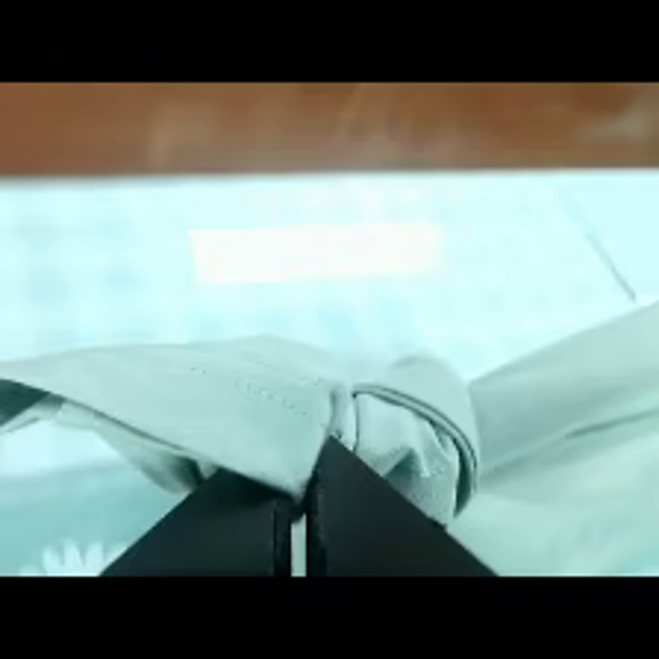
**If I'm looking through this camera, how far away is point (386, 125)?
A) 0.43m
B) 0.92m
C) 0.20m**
B) 0.92m

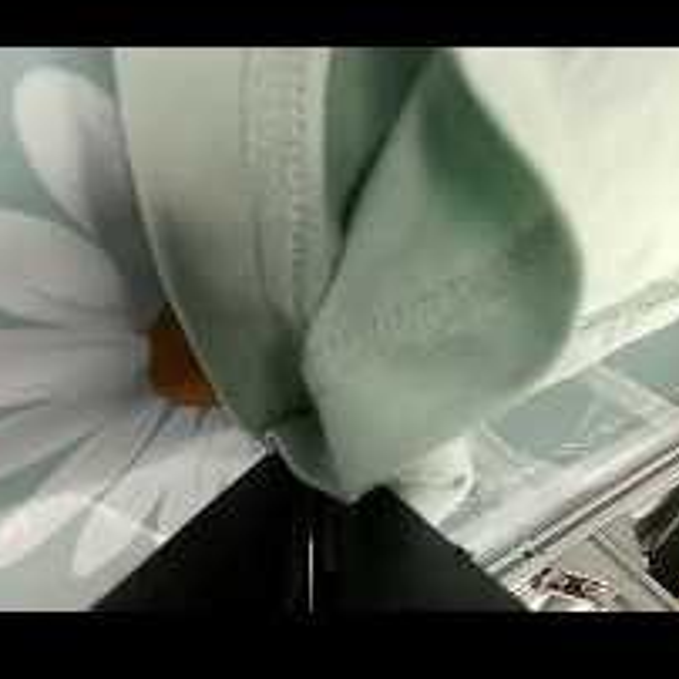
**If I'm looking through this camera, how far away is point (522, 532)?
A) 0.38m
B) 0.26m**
A) 0.38m

